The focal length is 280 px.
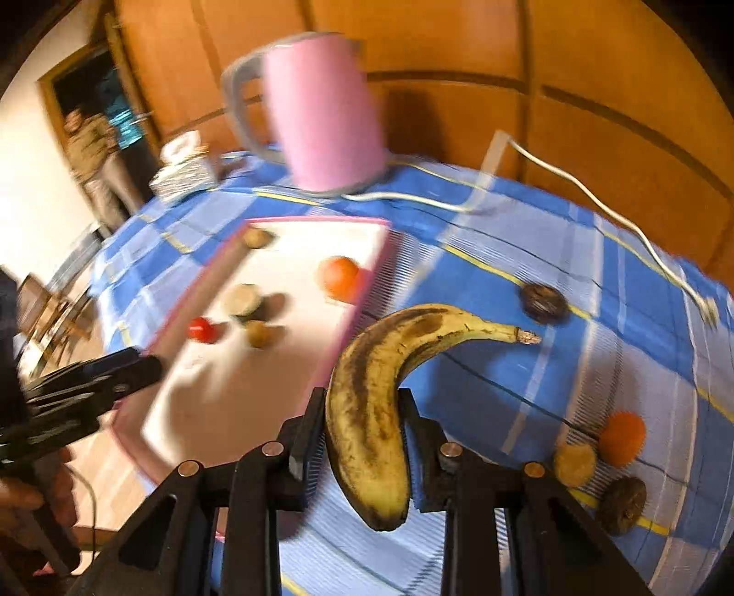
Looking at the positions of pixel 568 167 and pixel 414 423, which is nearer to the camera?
pixel 414 423

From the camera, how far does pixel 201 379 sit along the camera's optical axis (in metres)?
0.23

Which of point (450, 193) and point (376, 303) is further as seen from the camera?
point (450, 193)

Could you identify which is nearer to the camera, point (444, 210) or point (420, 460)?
point (420, 460)

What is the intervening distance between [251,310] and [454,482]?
0.21 metres

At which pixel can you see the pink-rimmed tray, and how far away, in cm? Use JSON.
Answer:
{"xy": [314, 328], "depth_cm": 23.9}

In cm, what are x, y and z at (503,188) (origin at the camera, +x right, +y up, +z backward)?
(20.5, 18.9, -33.6)

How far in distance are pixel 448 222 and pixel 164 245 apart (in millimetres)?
492

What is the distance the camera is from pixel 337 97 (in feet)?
0.86

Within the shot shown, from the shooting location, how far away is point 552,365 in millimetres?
188

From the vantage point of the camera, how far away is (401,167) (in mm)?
390

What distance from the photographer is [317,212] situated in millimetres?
345

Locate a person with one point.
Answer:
[92, 151]

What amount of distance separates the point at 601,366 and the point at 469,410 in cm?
13.3

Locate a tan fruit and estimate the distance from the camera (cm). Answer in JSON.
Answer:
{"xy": [575, 463], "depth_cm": 12.3}

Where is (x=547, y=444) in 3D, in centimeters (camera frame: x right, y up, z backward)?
(13.3, -8.9, -15.4)

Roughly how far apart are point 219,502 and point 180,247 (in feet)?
1.55

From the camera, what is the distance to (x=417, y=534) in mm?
135

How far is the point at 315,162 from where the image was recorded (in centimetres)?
33.0

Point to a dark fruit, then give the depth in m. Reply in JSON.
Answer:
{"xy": [542, 303], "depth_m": 0.192}

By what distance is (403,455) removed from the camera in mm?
88
